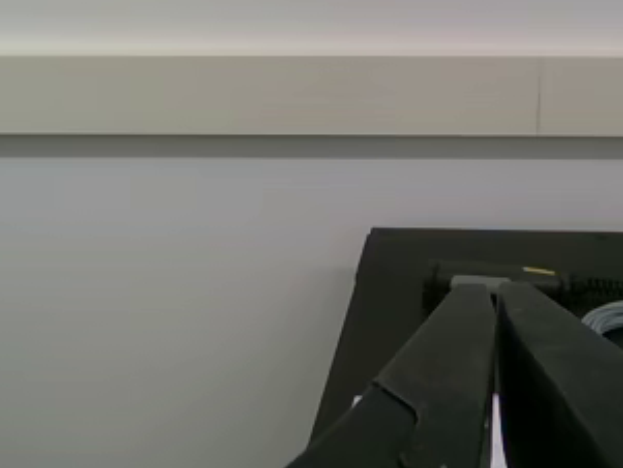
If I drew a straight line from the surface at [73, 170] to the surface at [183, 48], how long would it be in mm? 229 mm
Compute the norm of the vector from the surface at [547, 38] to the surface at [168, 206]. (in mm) 550 mm
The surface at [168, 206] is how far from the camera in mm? 1126 mm
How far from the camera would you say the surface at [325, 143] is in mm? 1079 mm
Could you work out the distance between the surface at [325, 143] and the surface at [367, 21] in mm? 172 mm
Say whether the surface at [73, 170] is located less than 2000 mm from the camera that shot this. yes
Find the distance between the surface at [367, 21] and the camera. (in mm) 1007 mm
